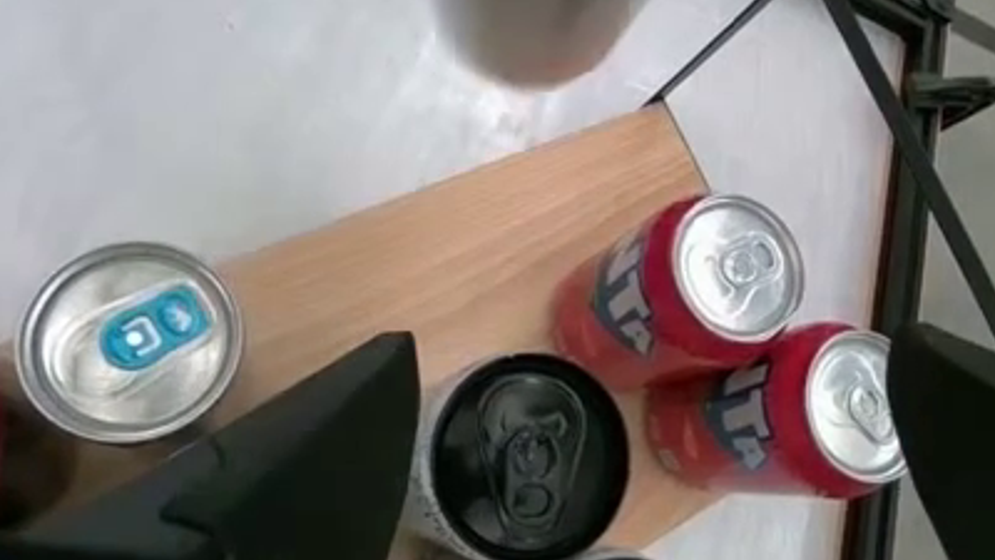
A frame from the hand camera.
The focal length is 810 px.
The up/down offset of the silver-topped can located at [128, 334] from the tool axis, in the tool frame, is 38 mm down.
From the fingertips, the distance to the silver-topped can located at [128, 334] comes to 156 mm.
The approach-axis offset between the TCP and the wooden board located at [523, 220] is 275 mm.
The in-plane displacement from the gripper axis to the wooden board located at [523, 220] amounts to 35 mm left and 72 mm down.
